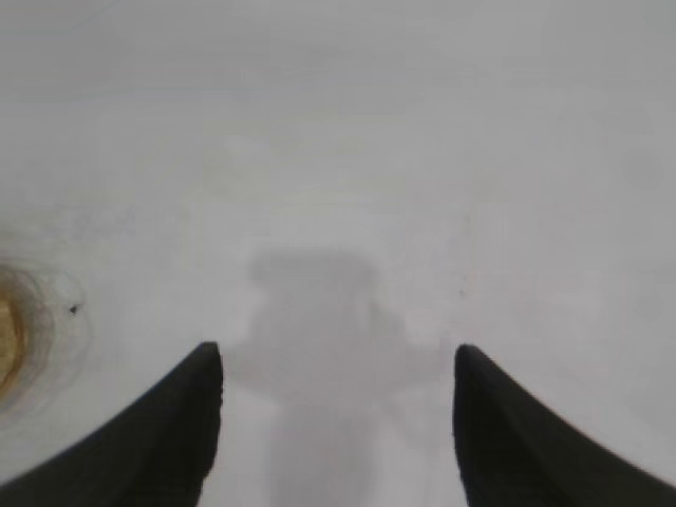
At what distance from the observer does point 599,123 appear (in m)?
0.407

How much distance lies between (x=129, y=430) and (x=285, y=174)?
313mm

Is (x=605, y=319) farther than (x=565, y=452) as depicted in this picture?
Yes

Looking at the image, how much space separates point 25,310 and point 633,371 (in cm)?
42.2

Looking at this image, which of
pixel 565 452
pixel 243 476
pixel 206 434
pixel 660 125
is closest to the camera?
pixel 565 452

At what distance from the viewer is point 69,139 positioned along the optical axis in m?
0.380

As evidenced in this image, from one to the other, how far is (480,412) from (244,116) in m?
0.327

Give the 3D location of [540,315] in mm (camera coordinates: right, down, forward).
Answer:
(142, 52, 389)

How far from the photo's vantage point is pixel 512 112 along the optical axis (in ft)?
1.325

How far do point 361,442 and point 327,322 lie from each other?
0.275ft

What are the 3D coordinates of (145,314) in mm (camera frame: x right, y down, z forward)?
(-134, 49, 371)

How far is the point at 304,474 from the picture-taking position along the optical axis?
0.367 m

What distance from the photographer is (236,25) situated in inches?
15.65

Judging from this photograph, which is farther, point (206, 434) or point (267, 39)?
point (267, 39)

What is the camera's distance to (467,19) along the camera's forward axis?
0.409m

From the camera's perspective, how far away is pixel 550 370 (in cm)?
38.5

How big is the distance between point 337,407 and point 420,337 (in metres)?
0.075

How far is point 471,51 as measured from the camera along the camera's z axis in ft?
1.335

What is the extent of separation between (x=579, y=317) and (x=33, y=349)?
377mm

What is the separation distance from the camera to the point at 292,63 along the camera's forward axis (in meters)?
0.397

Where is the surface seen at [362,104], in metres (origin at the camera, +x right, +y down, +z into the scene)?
(0.016, -0.102, 0.397)

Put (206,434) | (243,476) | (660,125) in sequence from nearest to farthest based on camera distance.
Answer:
1. (206,434)
2. (243,476)
3. (660,125)

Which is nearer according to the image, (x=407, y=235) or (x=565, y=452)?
(x=565, y=452)
